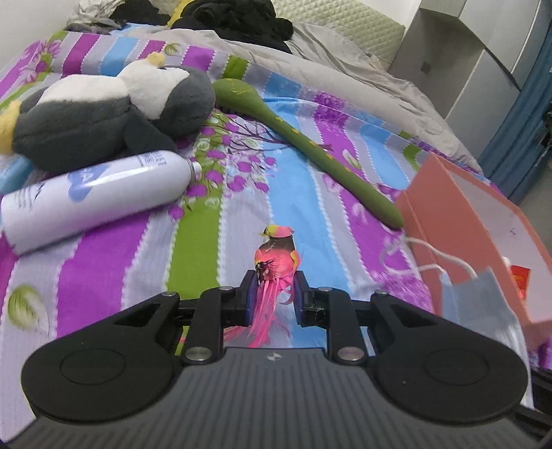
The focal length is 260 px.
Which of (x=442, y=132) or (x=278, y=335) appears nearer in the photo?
(x=278, y=335)

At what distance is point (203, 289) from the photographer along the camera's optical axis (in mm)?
206

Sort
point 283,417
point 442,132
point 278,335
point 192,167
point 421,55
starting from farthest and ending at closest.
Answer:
1. point 421,55
2. point 442,132
3. point 192,167
4. point 278,335
5. point 283,417

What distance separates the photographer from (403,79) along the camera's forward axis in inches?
68.75

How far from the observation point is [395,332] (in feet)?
0.213

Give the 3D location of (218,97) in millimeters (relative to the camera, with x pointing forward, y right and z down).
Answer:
(451, -109, -230)

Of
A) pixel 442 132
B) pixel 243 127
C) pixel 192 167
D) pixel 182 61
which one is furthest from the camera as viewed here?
pixel 442 132

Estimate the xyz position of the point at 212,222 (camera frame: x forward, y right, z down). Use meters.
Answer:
(0.274, -0.068, 0.005)

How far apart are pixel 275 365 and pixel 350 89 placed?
0.674m

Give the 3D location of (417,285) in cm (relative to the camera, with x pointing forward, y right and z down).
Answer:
(26.8, 17.0, 8.2)

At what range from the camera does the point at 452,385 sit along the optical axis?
0.039 meters

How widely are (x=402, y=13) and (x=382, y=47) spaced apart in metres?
0.405

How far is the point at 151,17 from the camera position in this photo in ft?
3.586

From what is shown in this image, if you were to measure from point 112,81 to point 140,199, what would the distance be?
17.1 cm

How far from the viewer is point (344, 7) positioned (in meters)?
1.317

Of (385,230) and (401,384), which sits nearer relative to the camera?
(401,384)

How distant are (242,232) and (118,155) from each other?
184 mm

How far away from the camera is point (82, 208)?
18.7 centimetres

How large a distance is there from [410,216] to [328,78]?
1.352ft

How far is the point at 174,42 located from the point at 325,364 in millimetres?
656

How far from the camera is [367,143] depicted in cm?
54.3

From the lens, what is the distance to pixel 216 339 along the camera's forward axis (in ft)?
0.213

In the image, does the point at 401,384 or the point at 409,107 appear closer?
the point at 401,384
